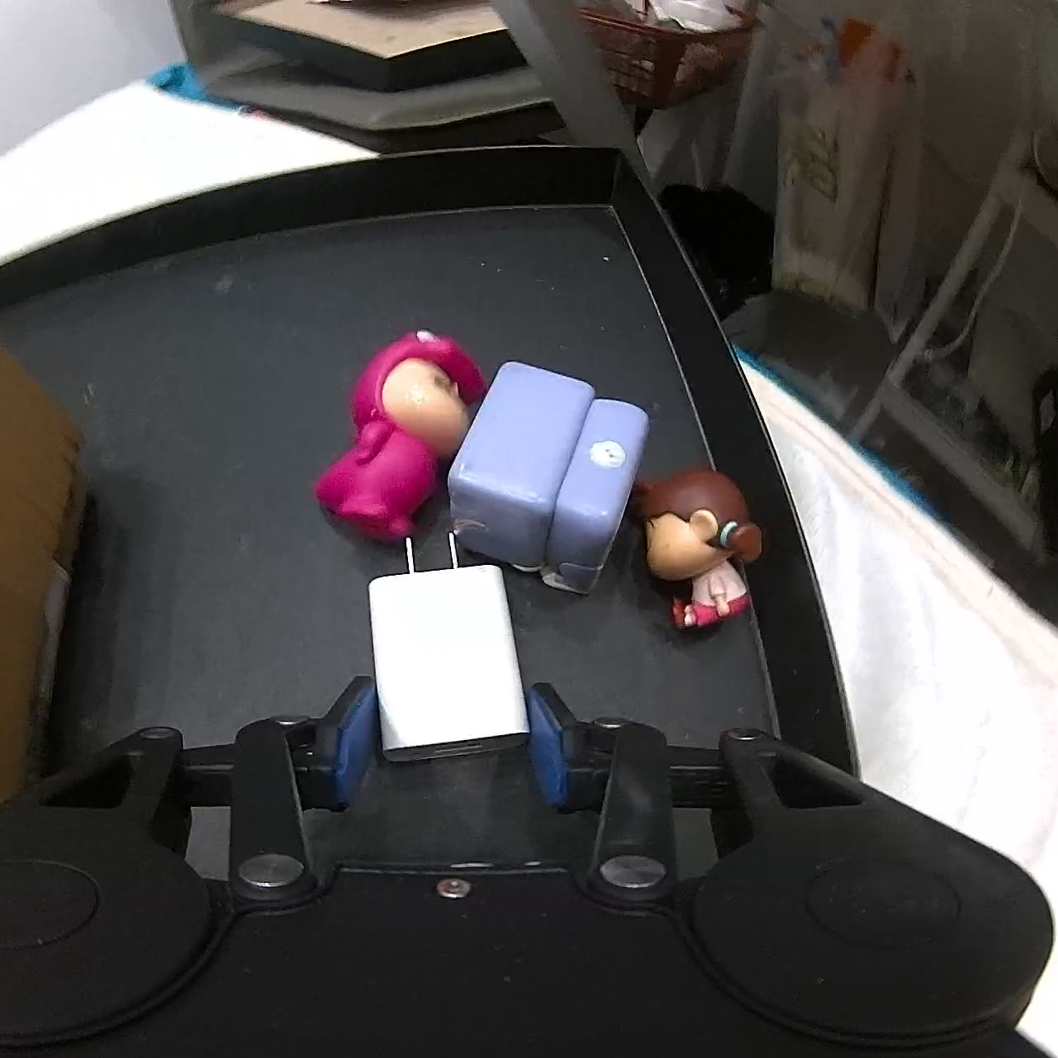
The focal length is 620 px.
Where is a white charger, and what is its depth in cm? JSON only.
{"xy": [441, 653], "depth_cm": 13.7}
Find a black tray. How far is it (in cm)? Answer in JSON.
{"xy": [272, 331], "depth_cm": 23.6}
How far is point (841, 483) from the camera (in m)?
0.183
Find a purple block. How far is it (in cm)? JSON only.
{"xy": [544, 472], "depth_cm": 15.1}
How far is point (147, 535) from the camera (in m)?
0.196
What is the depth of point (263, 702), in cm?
16.8
